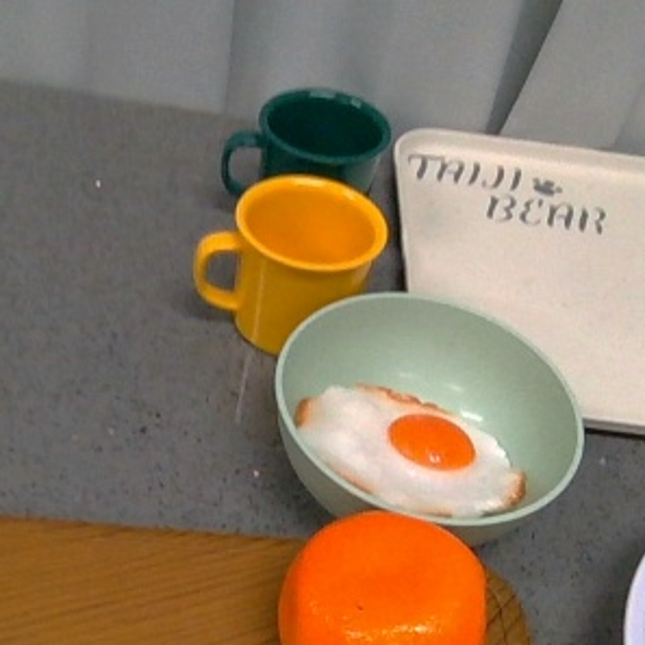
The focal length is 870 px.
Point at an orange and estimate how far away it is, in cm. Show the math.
Location: (383, 598)
Edge pixels: (279, 618), (485, 618)
Apparent size = 485 - 279 = 206 px
Real size ≈ 6.9 cm
Depth = focal length · real size / apparent size = 870 · 6.9 / 206 = 29.1 cm
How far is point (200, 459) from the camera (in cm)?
41.0
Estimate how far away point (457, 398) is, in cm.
42.5
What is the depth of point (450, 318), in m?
0.42
